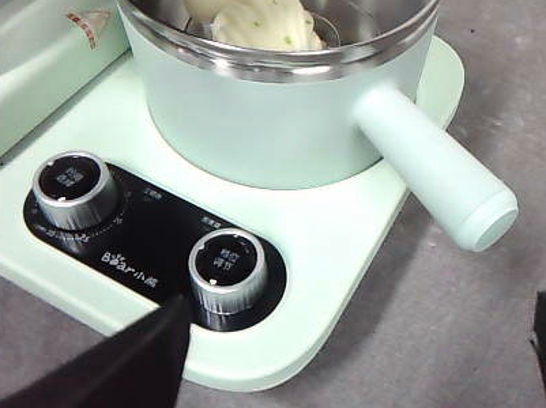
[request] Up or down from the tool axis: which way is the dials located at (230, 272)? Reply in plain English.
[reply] Go down.
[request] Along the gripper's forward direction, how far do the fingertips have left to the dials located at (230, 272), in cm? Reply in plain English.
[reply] That'd be 12.6 cm.
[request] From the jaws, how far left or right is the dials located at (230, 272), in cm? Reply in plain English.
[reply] Probably 5.7 cm left.
